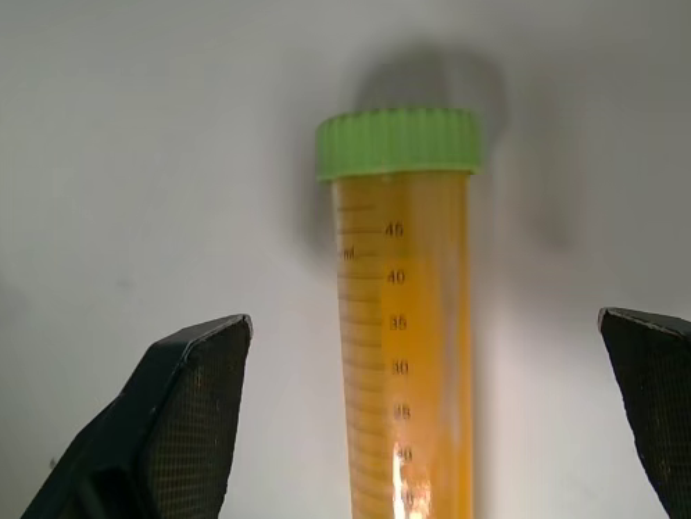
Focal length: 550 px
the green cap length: 3.3 cm
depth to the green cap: 10.5 cm
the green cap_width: 1.2 cm
